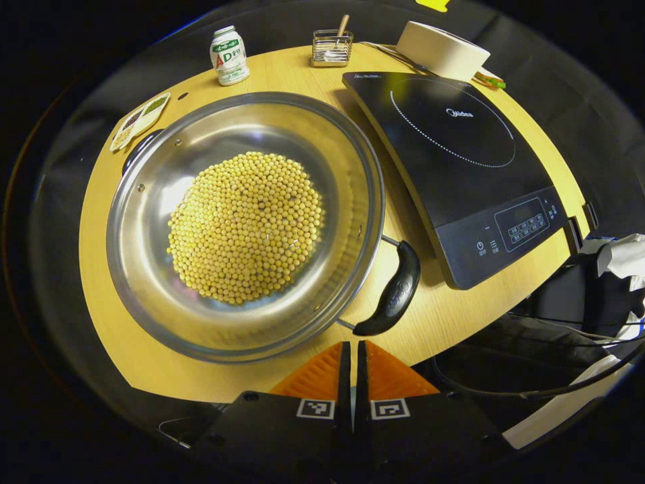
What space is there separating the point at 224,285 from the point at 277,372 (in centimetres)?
11.8

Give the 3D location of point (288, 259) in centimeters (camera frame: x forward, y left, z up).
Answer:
(20.4, 3.3, -1.8)

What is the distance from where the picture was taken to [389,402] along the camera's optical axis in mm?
59

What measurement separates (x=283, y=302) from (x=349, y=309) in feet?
0.219

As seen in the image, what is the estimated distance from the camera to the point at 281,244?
0.206 m

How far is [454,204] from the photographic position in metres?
0.176

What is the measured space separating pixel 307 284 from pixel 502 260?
202mm

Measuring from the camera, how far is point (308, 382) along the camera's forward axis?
83mm

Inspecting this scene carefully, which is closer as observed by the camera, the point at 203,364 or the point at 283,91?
the point at 203,364

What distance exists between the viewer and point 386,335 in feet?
0.654

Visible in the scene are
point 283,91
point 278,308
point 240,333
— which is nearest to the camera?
point 240,333

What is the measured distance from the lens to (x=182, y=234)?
0.203 meters

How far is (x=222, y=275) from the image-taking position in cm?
20.0

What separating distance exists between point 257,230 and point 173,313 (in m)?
0.130

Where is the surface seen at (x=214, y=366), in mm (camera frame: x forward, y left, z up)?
(191, 134, -162)

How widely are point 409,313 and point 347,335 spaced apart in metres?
0.071

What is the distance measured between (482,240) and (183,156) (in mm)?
342

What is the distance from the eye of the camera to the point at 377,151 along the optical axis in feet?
0.788

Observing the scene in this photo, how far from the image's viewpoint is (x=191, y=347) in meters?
0.133

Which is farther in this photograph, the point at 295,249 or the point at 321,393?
the point at 295,249

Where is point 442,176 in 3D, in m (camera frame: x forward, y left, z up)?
(0.183, -0.118, 0.076)

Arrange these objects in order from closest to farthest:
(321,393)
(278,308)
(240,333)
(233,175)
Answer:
(321,393) < (240,333) < (278,308) < (233,175)

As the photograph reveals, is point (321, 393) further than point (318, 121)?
No
